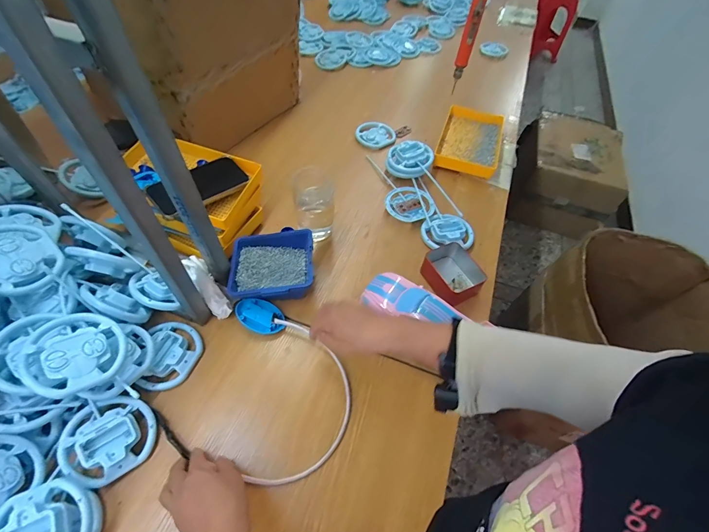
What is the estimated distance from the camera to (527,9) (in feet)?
3.416

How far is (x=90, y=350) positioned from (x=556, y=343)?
544 mm

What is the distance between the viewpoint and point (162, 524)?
41.3 cm

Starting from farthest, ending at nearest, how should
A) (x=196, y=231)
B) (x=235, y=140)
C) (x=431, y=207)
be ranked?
(x=235, y=140) > (x=431, y=207) > (x=196, y=231)

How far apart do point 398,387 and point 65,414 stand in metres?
0.465

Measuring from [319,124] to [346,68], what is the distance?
21.8cm

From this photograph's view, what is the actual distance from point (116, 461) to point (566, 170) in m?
1.574

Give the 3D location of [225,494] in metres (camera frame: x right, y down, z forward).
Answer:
(-0.139, 0.247, 0.361)

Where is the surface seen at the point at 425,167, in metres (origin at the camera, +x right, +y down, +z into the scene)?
(0.152, -0.210, 0.725)

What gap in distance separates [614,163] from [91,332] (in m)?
1.661

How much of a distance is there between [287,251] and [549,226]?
1.371m

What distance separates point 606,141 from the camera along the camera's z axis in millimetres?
1342

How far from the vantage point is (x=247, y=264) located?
576 mm

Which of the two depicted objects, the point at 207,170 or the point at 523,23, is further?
the point at 523,23

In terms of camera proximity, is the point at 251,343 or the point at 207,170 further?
the point at 207,170

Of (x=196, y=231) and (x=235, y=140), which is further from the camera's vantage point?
(x=235, y=140)

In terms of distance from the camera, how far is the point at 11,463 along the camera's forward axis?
0.399 metres

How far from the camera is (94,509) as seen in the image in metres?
0.395

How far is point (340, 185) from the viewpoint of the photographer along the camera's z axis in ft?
3.039

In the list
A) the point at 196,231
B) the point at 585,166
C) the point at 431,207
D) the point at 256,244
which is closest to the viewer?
the point at 196,231

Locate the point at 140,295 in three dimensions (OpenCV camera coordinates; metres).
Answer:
(-0.323, 0.045, 0.506)

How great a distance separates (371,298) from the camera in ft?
1.754

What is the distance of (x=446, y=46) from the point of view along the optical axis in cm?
105.3
